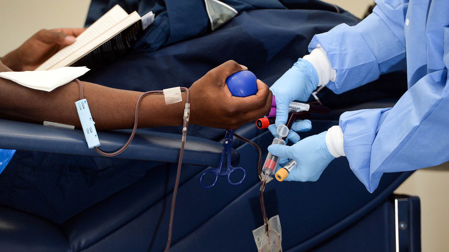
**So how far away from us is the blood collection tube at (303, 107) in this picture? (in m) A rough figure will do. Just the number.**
0.59

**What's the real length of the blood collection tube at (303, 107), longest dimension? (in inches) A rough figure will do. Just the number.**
4

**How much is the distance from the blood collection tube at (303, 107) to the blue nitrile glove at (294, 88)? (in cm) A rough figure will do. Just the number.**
3

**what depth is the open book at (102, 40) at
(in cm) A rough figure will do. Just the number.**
62

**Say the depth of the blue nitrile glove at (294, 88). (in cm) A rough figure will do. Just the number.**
60

